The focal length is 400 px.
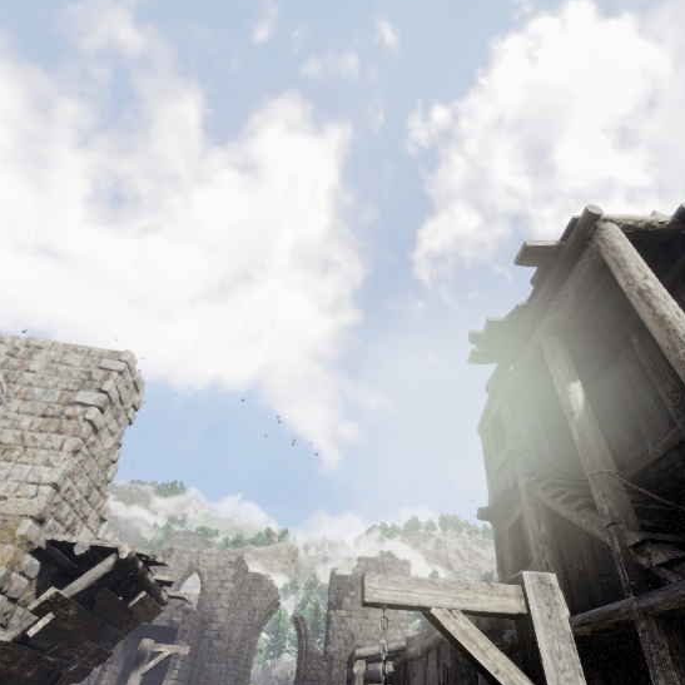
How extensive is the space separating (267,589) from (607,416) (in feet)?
93.2

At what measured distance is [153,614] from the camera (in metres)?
12.3

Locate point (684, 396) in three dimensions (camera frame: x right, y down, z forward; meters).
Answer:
(6.24, 0.99, 7.02)

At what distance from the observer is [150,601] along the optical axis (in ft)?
37.2

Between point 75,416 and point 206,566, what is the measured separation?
24352mm

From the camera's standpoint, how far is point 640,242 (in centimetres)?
724

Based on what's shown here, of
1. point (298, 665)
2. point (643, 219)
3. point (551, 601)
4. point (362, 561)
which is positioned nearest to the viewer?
point (551, 601)

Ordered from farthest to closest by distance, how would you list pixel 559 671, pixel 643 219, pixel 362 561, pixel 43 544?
pixel 362 561
pixel 43 544
pixel 643 219
pixel 559 671

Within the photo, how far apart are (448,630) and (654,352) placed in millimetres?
7730

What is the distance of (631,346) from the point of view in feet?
28.1

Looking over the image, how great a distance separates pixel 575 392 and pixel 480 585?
5125 mm

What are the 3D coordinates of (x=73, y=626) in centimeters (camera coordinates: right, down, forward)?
(-598, 636, 908)

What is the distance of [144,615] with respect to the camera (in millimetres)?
11725

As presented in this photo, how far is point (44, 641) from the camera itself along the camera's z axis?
8.65 meters

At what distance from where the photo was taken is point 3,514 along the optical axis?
8699mm

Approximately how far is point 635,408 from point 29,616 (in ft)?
43.0

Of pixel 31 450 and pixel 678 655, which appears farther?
pixel 31 450

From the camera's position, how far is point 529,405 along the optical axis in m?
9.53

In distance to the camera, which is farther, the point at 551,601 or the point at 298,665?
the point at 298,665

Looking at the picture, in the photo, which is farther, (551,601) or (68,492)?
(68,492)

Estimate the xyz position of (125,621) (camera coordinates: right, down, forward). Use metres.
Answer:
(-5.93, 7.70, 11.14)

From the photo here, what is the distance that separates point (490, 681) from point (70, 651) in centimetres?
1148

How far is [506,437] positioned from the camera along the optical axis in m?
9.84
